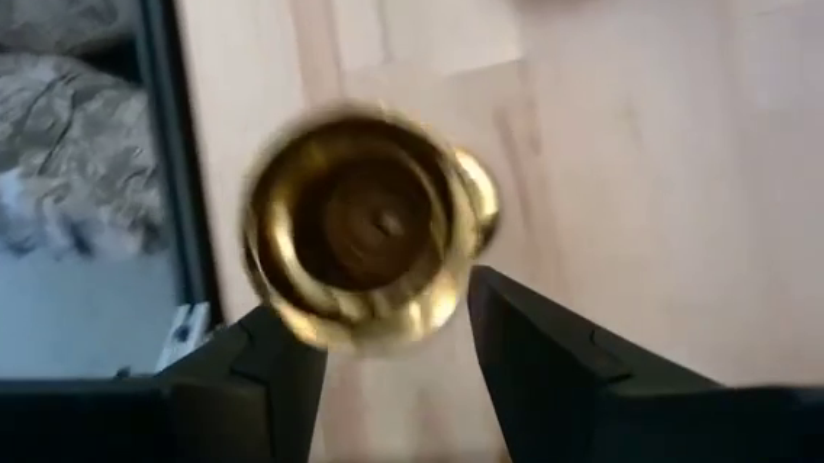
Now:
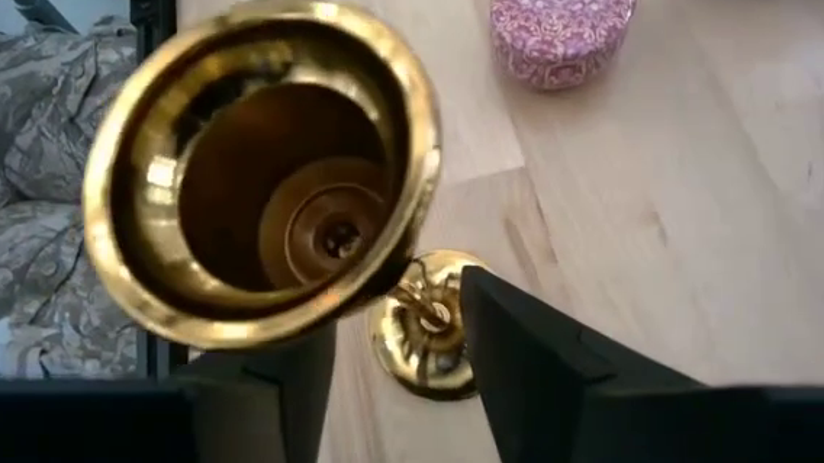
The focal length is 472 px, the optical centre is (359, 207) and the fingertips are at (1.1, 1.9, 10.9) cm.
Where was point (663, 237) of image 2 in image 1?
[637, 136]
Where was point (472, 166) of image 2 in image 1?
[473, 58]
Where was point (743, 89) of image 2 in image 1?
out of view
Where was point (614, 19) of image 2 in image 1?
out of view
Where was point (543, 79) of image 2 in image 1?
out of view
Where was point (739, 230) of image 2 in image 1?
[702, 131]
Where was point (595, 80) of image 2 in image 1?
out of view
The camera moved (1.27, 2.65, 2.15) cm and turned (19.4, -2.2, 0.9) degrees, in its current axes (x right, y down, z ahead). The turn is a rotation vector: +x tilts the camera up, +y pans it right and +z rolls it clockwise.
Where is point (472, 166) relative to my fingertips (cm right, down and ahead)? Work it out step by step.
Match in image 1: (473, 58)
Lens distortion: small
Without the rotation = (473, 58) rotated by (-19.4, 2.2, -0.9) degrees = (486, 220)
Shift in y = 220 - 166 = 54 px
Pixels from centre = 220 - 207 = 13 px
Depth = (focal length * move down - pixels from centre * move ahead) / shift = (472 * 2.65 - 13 * 2.15) / 54 = (1250.8 - 27.95) / 54 = 1222.85 / 54 = 22.6 cm
Right of the camera = (x - centre x) * depth / focal length = (472 - 359) * 22.6 / 472 = 5.4 cm
Down from the camera = (y - centre y) * depth / focal length = (166 - 207) * 22.6 / 472 = -2.0 cm
From the fingertips = (right, down, depth) - fingertips = (5.4, -2.0, 22.6) - (1.1, 1.9, 10.9) = (4.3, -3.9, 11.7) cm
Between the fingers? no
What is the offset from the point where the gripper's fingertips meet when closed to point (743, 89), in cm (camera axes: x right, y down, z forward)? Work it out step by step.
Match in image 1: out of view, so can't triangulate
Depth ≈ 21.2 cm
Right of the camera ≈ 17.5 cm
Down from the camera ≈ -5.4 cm
From the fingertips = (right, down, depth) - fingertips = (17.5, -5.4, 21.2) - (1.1, 1.9, 10.9) = (16.4, -7.3, 10.3) cm
Between the fingers? no
